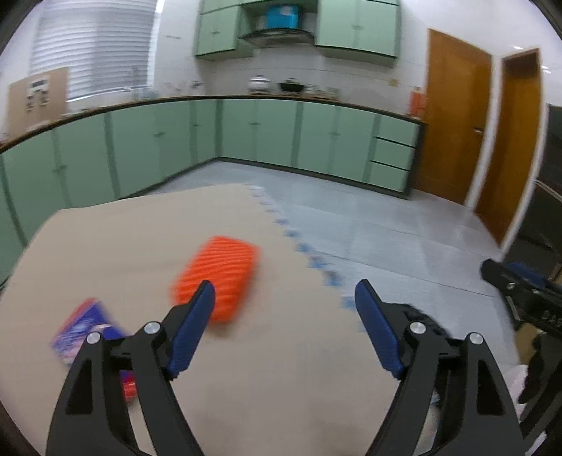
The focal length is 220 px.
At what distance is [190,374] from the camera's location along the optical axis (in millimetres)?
150

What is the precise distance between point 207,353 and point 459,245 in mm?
1805

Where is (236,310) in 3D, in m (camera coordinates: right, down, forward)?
(-0.046, 0.085, 0.218)

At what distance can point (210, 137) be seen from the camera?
225.1cm

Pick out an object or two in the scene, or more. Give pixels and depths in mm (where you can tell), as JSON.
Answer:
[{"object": "orange ribbed plastic packet", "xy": [220, 276], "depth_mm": 205}, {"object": "beige table", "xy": [138, 236], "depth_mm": 309}, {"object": "blurred blue-and-red wrapper", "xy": [84, 329]}]

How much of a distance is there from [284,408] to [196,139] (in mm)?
2353

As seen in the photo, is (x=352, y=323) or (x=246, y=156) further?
(x=246, y=156)

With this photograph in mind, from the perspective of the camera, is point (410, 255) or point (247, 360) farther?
point (410, 255)

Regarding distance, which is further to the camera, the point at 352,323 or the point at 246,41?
the point at 246,41

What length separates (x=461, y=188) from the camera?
203.2 cm

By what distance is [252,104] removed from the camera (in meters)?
2.04

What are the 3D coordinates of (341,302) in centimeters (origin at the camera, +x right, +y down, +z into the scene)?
(6.7, 8.2, 23.1)

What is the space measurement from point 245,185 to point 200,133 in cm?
196.0

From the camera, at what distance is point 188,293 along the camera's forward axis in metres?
0.19

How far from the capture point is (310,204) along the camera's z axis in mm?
1635

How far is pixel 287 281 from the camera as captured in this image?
25.7 cm

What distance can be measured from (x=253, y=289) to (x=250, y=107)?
227.3cm

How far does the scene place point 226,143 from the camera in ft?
7.82
